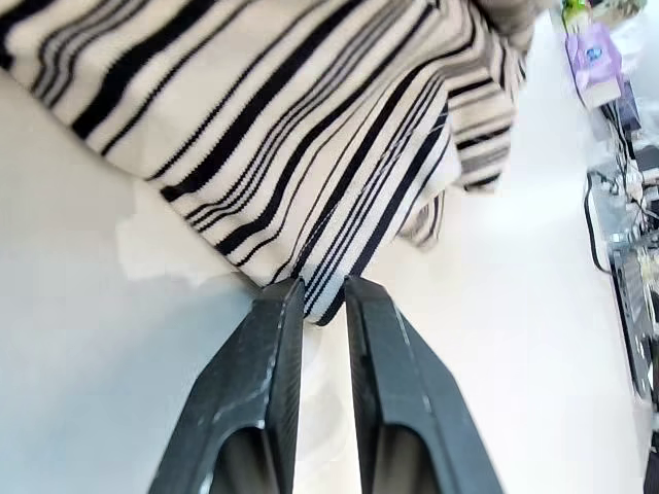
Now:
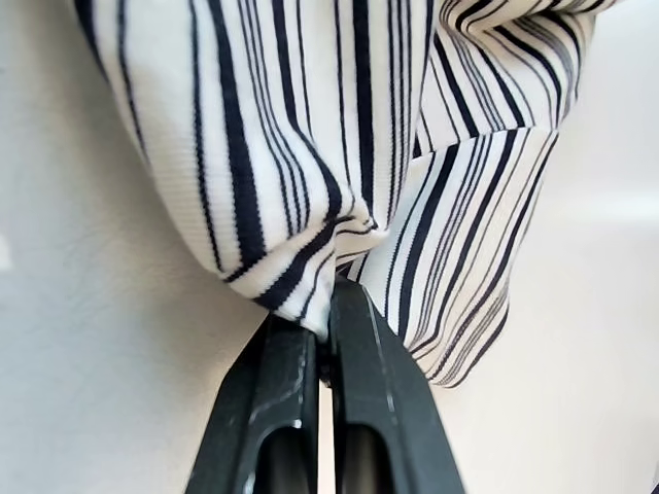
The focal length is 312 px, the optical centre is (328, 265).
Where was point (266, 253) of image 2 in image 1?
moved
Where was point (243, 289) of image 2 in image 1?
moved
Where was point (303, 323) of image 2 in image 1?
moved
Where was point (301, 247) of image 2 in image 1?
moved
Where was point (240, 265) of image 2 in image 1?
moved
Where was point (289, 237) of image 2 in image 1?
moved
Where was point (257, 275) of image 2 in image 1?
moved
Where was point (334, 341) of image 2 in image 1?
on the gripper
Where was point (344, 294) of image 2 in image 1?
on the gripper
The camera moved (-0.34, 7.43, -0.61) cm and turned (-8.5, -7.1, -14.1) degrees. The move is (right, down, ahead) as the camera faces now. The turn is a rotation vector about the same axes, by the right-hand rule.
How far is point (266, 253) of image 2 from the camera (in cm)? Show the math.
Same point in image 1: it moved, so can't triangulate
Estimated depth ≈ 6.3 cm
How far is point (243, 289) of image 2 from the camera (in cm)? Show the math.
Same point in image 1: it moved, so can't triangulate
Estimated depth ≈ 6.5 cm
